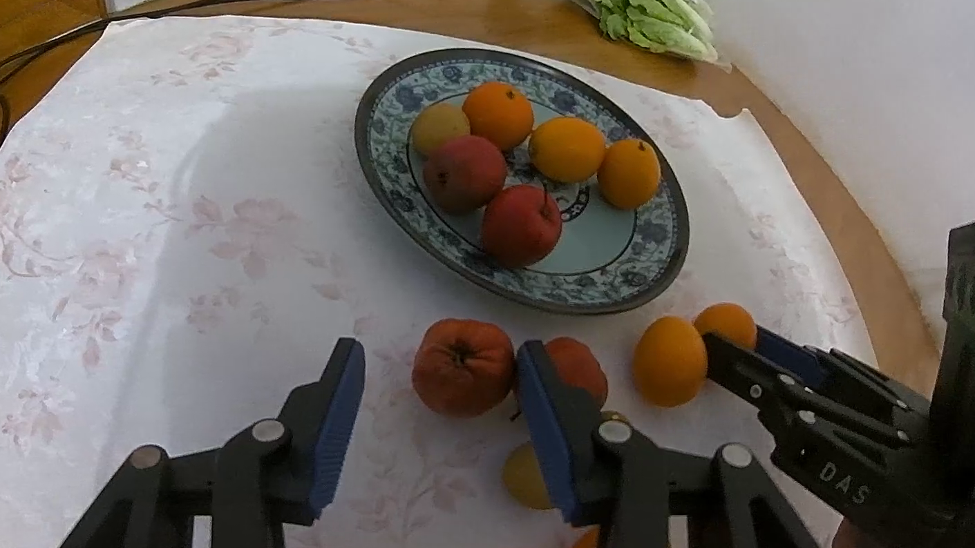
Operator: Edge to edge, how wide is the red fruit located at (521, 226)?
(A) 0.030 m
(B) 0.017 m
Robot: (A)
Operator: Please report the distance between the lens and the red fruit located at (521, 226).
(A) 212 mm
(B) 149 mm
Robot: (B)
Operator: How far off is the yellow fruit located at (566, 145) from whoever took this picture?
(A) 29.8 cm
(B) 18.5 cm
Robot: (B)
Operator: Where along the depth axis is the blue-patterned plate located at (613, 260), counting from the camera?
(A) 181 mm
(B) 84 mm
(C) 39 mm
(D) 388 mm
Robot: (A)
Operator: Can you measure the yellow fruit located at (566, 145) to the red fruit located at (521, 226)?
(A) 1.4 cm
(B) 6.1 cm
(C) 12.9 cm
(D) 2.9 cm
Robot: (B)
